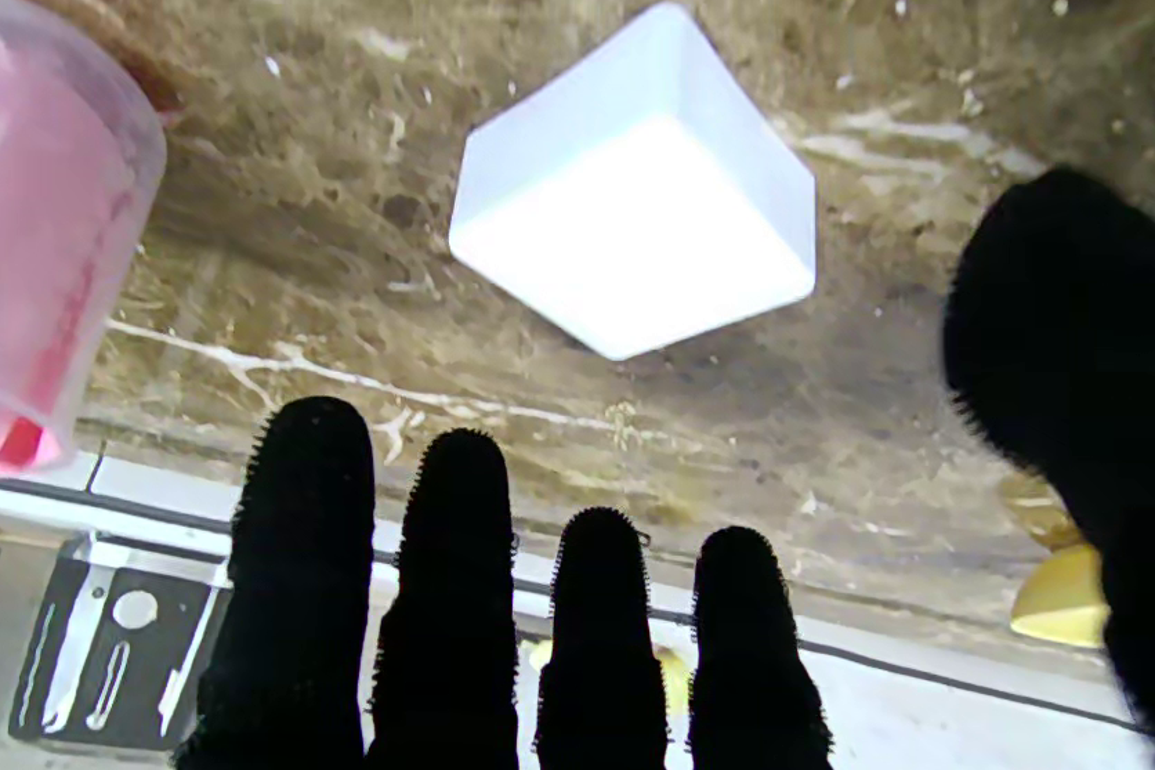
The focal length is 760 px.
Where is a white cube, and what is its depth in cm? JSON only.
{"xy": [633, 188], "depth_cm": 13.8}
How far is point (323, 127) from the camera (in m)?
0.168
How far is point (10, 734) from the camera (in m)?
0.346
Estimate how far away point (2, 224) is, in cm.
13.2
